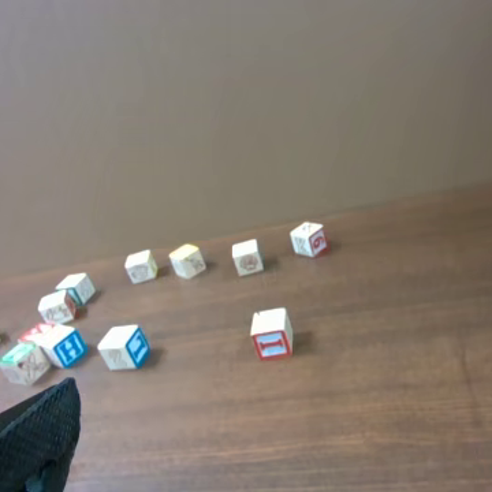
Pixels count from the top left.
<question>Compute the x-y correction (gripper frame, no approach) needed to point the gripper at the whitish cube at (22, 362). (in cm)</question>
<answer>Move the gripper 26.7cm left and 21.3cm down.</answer>
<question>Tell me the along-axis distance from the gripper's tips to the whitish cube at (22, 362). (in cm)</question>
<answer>I'd say 27.0cm.</answer>
